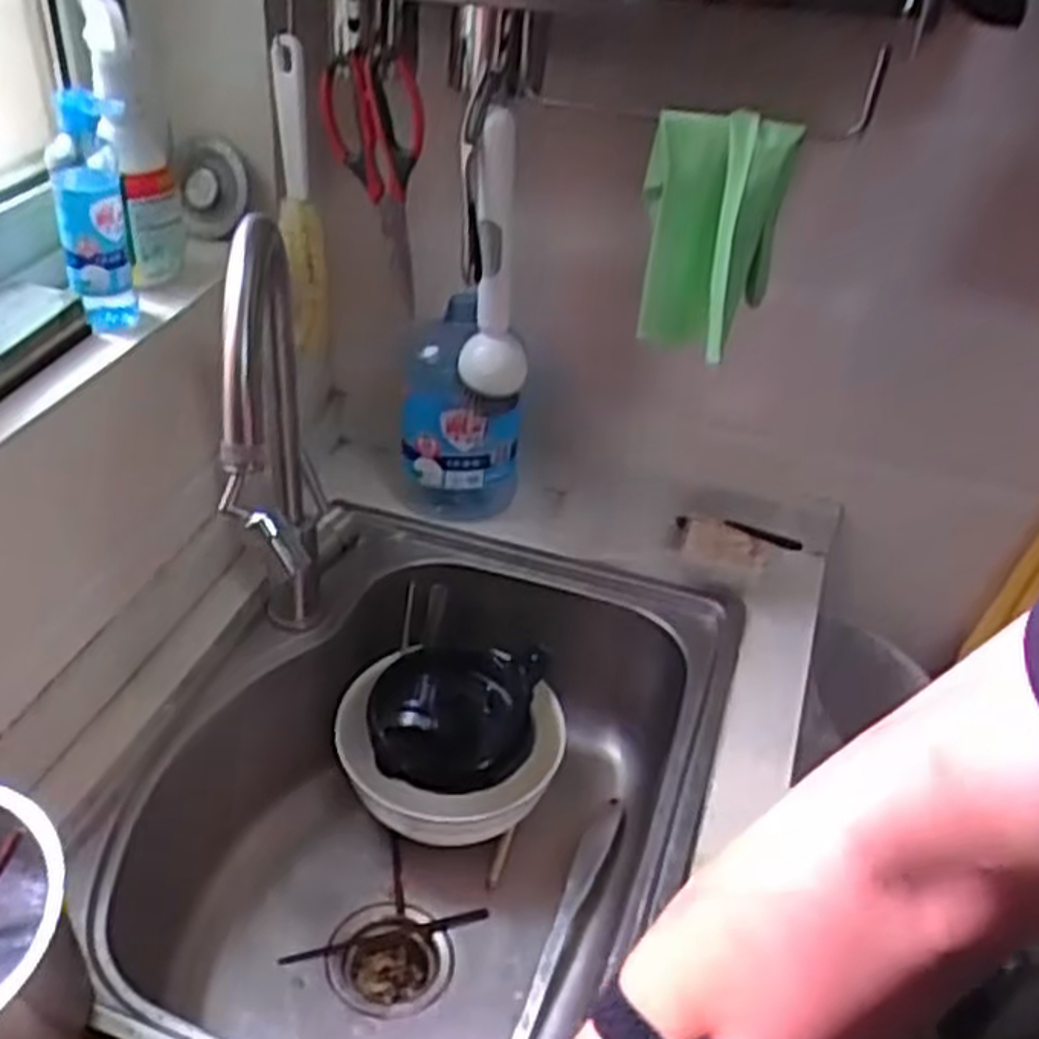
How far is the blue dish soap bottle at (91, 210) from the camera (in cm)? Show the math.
Endpoints: (77, 88), (101, 331)
Actual size ≈ 18.6 cm
Size in the image = √((101 - 77)² + (331 - 88)²) = 244 px
Focal length ≈ 1040 px
Distance = focal length · actual size / size in the image = 1040 · 18.6 / 244 = 79.3 cm
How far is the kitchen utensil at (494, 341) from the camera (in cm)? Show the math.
Endpoints: (493, 105), (493, 399)
Actual size ≈ 24.8 cm
Size in the image = 399 - 105 = 294 px
Distance = focal length · actual size / size in the image = 1040 · 24.8 / 294 = 87.7 cm
